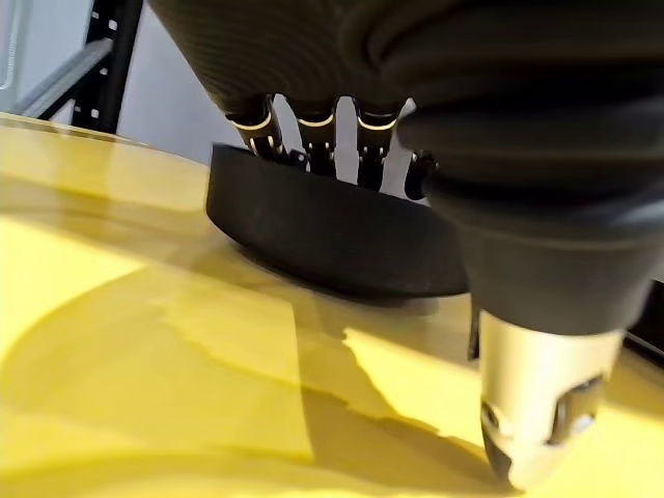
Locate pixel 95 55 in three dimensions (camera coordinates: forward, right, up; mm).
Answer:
(525, -395, 345)

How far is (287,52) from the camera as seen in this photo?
7.2 cm

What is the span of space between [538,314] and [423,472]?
5.1cm

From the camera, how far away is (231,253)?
0.570 feet

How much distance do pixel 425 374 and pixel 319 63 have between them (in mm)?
106

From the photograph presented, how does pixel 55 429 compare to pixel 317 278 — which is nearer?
pixel 55 429

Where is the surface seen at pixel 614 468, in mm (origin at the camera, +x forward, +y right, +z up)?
(105, 90, -66)

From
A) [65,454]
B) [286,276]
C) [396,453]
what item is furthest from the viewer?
[286,276]

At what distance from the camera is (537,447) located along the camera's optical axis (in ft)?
0.25

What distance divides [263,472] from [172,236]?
0.14m

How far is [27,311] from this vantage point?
0.308 feet

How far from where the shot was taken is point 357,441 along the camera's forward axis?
0.09 meters

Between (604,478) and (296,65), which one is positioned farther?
(604,478)

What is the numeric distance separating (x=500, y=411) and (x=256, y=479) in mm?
57

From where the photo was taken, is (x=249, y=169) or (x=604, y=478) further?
(x=249, y=169)

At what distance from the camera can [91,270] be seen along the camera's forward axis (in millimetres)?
124

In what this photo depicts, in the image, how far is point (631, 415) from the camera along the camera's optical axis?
0.457ft

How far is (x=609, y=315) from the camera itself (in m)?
0.06

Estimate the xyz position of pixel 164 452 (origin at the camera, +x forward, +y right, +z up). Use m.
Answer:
(0.072, -0.038, -0.041)

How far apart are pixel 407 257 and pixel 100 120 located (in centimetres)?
66.2

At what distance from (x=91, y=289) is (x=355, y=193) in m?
0.10

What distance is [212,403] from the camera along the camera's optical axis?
0.09 meters

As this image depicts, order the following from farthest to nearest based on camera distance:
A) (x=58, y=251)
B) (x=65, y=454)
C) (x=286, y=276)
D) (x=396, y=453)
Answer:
(x=286, y=276) → (x=58, y=251) → (x=396, y=453) → (x=65, y=454)
